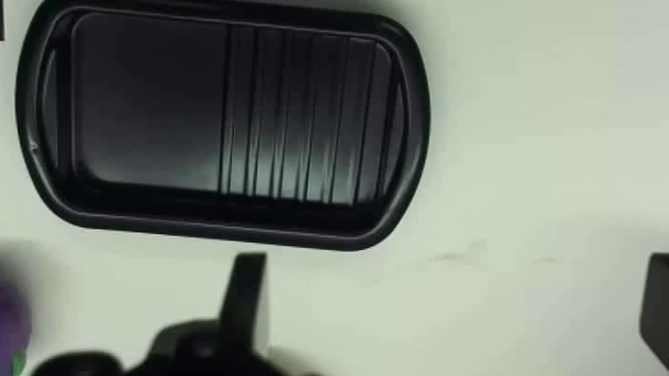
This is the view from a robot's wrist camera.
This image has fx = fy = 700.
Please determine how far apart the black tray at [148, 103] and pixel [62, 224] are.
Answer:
4.3 inches.
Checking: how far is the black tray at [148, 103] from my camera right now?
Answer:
17.9 inches.
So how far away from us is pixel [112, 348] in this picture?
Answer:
20.2 inches.
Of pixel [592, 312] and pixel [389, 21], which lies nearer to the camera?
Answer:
Pixel [389, 21].
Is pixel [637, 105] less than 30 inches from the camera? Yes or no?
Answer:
Yes.
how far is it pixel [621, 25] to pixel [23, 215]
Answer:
16.5 inches.
